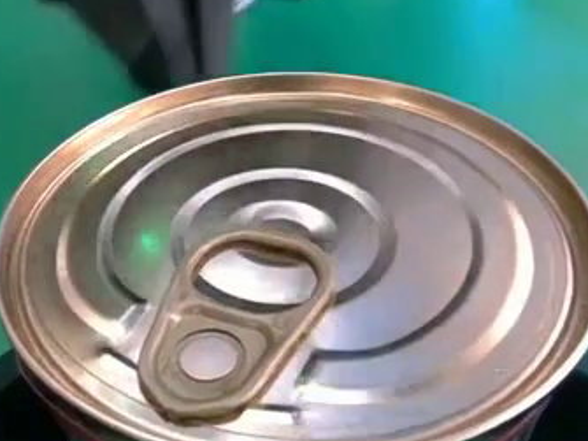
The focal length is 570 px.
Distance from the end of the fingers to the gold-lidded tin at (301, 287), please.
Answer: 0.030 m
